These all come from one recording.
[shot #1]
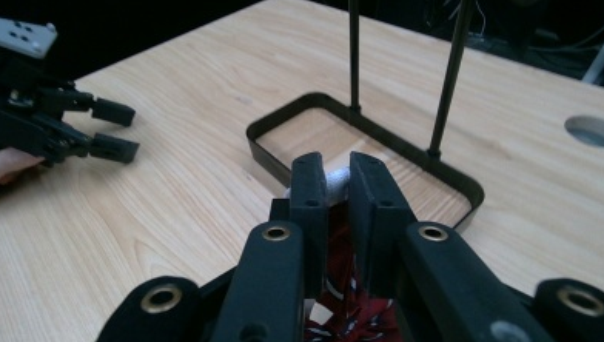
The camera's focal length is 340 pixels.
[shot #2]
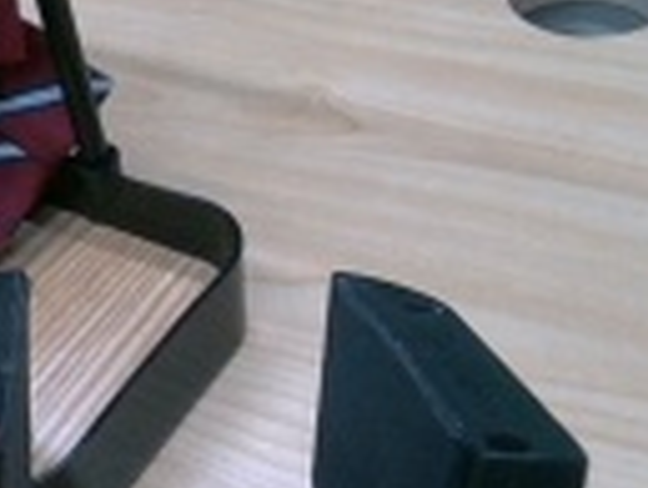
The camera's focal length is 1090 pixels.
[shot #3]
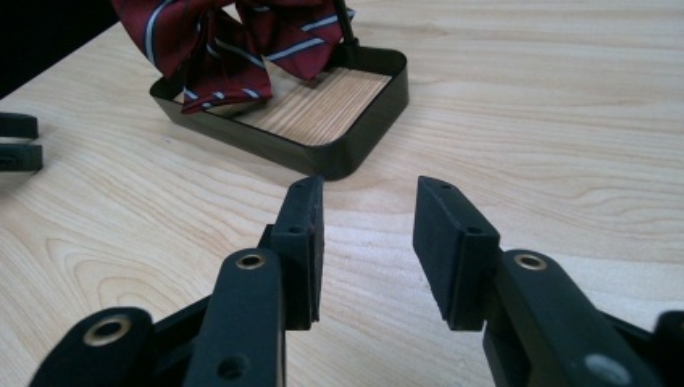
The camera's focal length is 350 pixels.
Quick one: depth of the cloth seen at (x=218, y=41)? 24 cm.
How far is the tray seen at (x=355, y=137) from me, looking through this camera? 20 cm.
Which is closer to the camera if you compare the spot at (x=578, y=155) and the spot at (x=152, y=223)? The spot at (x=578, y=155).
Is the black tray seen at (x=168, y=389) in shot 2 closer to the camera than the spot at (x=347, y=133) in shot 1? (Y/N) Y.
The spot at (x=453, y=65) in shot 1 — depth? 21 cm.
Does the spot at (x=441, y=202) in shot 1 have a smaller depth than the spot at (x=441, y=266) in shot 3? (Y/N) N.
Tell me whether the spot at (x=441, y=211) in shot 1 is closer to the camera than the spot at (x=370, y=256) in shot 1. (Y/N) N.
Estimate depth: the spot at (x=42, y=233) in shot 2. 30 cm.
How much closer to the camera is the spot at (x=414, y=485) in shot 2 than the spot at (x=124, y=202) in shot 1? 22 cm.
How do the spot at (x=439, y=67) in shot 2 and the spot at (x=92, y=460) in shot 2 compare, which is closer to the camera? The spot at (x=92, y=460) in shot 2.
